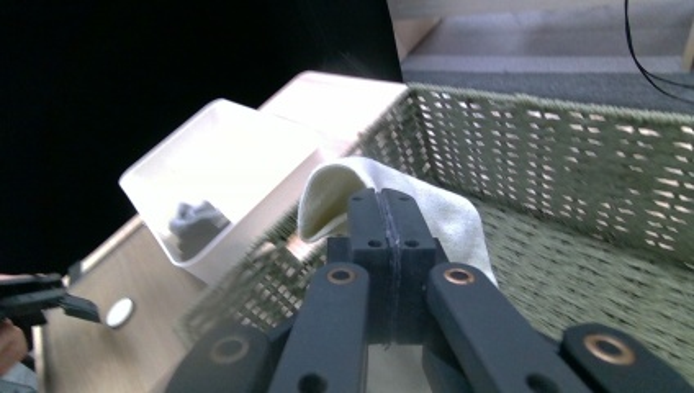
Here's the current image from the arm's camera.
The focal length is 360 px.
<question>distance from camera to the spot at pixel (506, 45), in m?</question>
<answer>1.63m.</answer>
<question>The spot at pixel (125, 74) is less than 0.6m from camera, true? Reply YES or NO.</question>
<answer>NO.</answer>
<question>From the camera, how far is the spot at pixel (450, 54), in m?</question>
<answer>1.77m.</answer>
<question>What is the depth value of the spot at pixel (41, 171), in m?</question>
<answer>1.12m.</answer>
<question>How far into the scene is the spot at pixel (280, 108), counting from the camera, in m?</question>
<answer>0.64m.</answer>
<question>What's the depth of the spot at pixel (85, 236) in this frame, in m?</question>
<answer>1.27m.</answer>
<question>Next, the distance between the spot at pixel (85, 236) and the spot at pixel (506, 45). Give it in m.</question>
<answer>1.91m.</answer>
